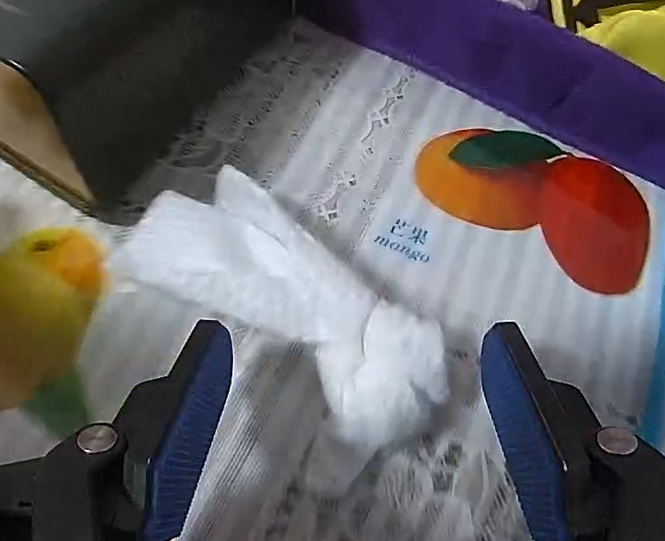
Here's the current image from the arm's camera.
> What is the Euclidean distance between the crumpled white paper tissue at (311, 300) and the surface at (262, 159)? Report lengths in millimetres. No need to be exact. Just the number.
60
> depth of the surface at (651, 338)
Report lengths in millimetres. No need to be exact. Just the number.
148
